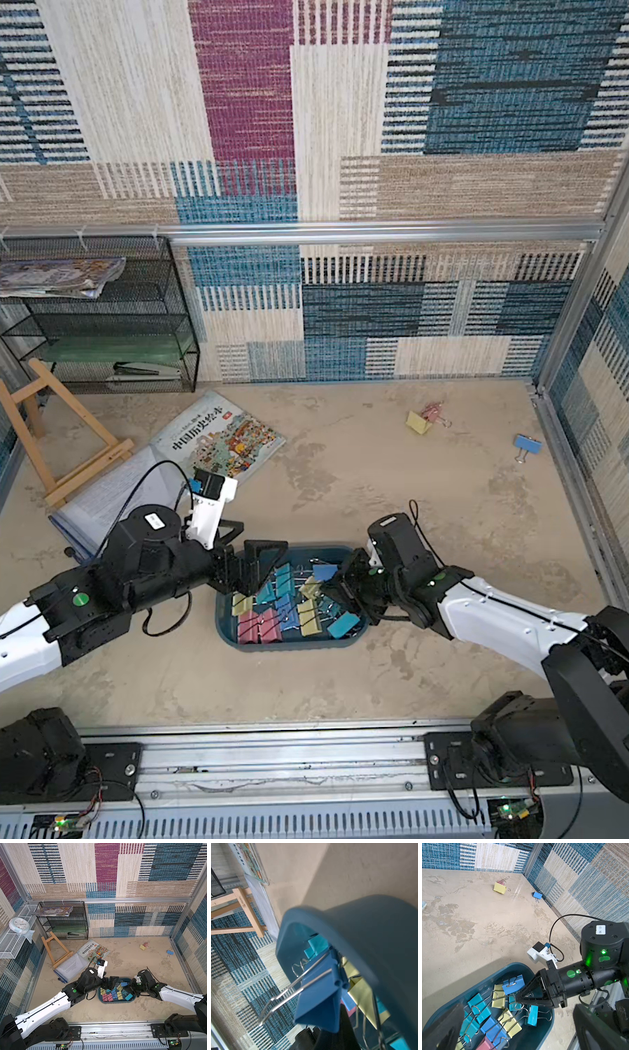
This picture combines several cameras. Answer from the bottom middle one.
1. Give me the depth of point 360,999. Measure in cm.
12.3 centimetres
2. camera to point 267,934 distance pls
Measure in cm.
75.8 centimetres
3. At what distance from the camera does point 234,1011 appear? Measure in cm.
66.9 centimetres
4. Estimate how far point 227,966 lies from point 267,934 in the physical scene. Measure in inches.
9.3 inches
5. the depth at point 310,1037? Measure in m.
0.416 metres
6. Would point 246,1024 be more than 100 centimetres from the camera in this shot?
no
